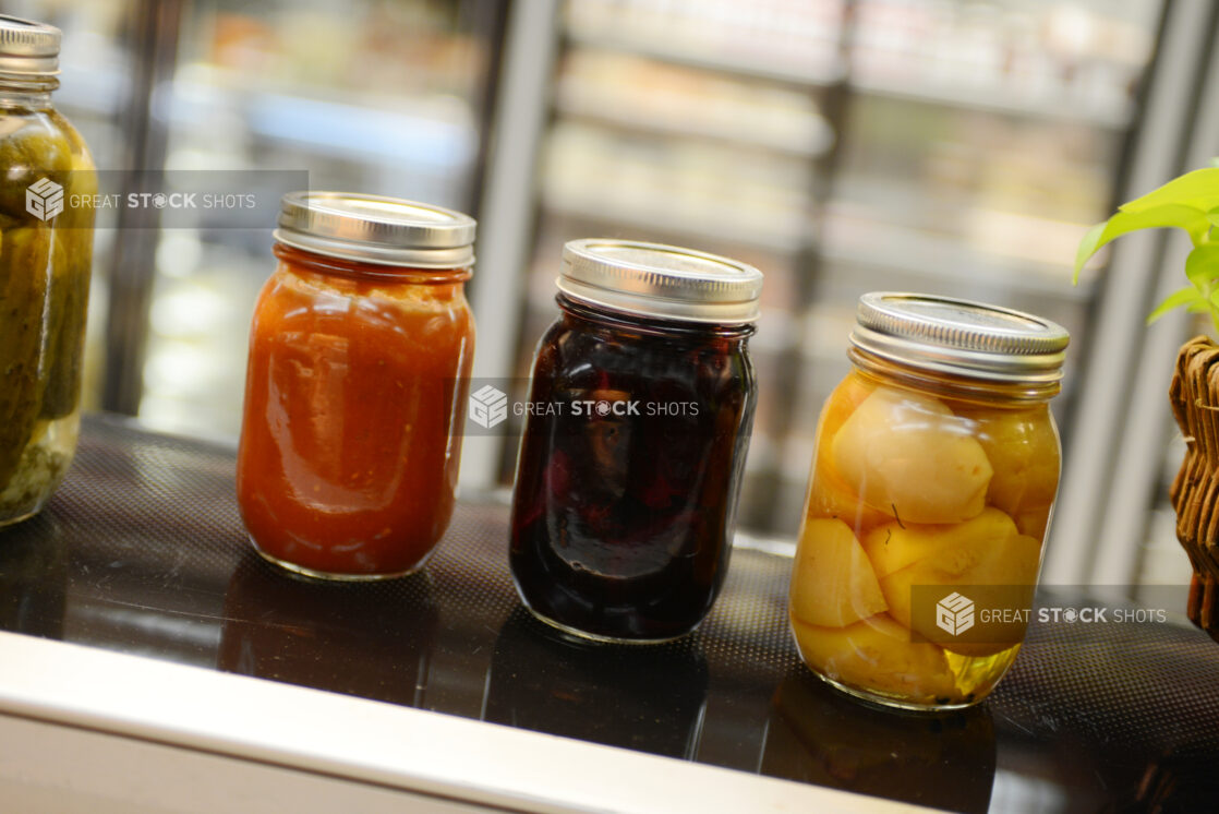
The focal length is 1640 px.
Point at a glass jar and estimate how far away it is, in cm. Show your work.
Pixel: (928, 502)
Edges: (888, 703), (964, 300)
Size in the image = sqrt((964 - 888)**2 + (703 - 300)**2) = 410 px
Actual size ~ 13.3 cm
Depth = focal length * actual size / size in the image = 1640 * 13.3 / 410 = 53.2 cm
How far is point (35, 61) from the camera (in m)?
0.546
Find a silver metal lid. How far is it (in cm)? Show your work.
Pixel: (961, 336)
Edges: (856, 316), (1065, 356)
Size in the image = sqrt((1065 - 856)**2 + (356 - 316)**2) = 213 px
Actual size ~ 6.8 cm
Depth = focal length * actual size / size in the image = 1640 * 6.8 / 213 = 52.4 cm
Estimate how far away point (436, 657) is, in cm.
54.2
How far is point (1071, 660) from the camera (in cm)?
62.0
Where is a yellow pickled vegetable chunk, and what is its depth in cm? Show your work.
Pixel: (912, 457)
Edges: (844, 422), (985, 497)
Size in the image = sqrt((985 - 844)**2 + (497 - 422)**2) = 160 px
Actual size ~ 5.1 cm
Depth = focal length * actual size / size in the image = 1640 * 5.1 / 160 = 52.3 cm
